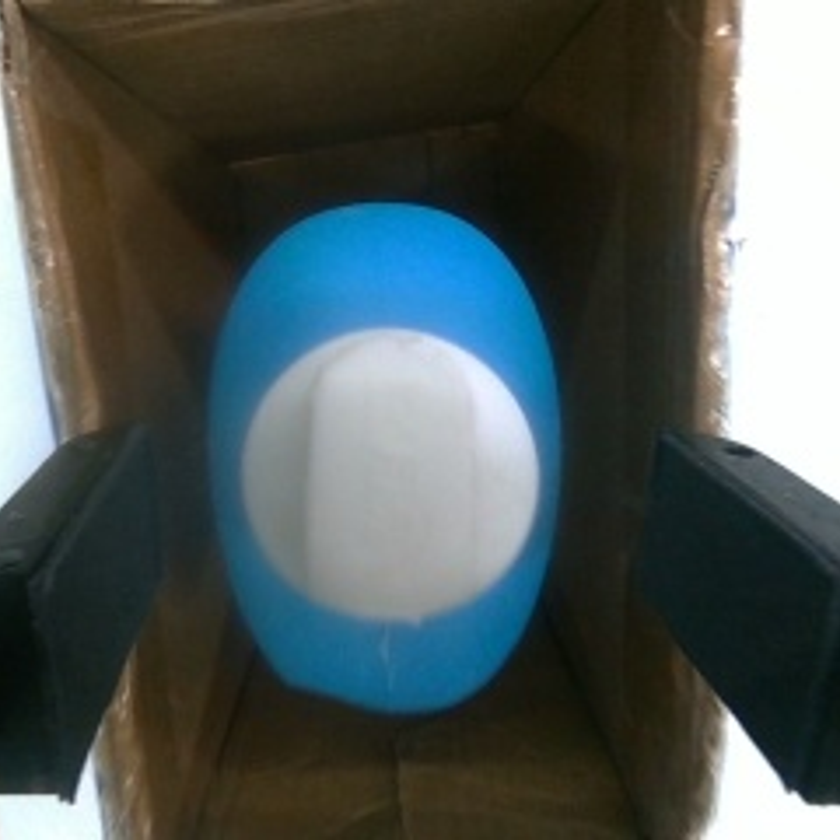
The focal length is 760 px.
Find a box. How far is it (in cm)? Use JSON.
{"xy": [215, 113], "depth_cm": 19.0}
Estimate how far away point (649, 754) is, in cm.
13.2
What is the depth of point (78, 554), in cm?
7.4
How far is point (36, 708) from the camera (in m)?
0.07
